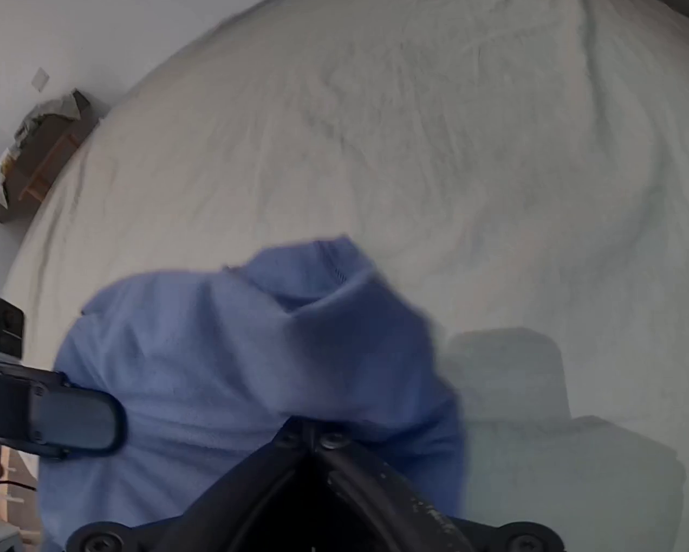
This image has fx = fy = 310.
**Question:** Quick one: depth of the point at (298, 220)? Answer in cm.
**Answer:** ~19.2 centimeters

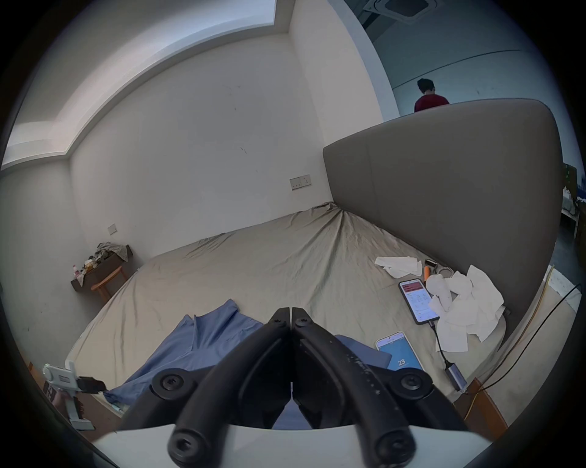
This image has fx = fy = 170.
**Question:** Quick one: depth of the point at (233, 190)? Answer in cm.
**Answer:** ~140.0 centimeters

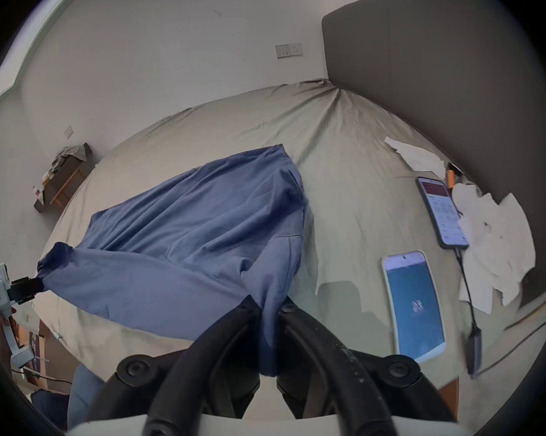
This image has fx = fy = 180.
**Question:** Quick one: depth of the point at (394, 115)? Answer in cm.
**Answer:** ~48.4 centimeters

